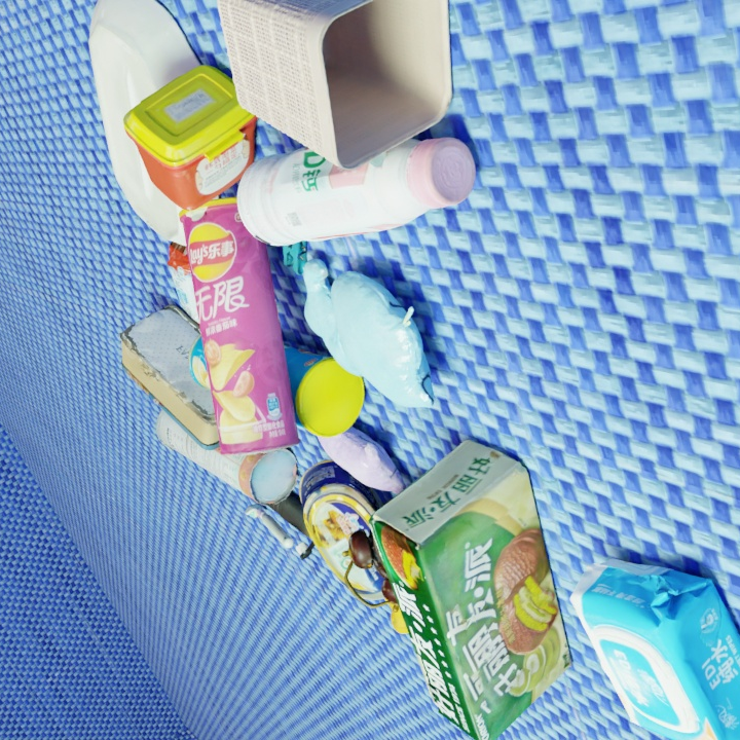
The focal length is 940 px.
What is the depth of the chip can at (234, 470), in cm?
114.2
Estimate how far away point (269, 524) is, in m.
1.162
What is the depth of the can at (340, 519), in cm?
92.9
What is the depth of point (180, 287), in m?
0.989
